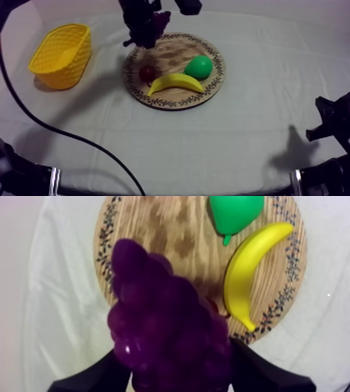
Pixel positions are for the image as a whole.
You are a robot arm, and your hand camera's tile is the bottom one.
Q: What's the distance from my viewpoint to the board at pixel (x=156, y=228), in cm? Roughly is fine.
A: 29 centimeters.
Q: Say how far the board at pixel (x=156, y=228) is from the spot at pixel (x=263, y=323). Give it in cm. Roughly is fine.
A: 22 centimeters.
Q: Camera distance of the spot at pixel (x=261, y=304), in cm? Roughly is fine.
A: 28 centimeters.
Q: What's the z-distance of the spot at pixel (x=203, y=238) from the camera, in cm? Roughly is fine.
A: 28 centimeters.
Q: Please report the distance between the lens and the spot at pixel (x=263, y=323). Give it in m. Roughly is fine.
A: 0.28 meters.
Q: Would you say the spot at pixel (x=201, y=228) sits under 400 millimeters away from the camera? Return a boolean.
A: True
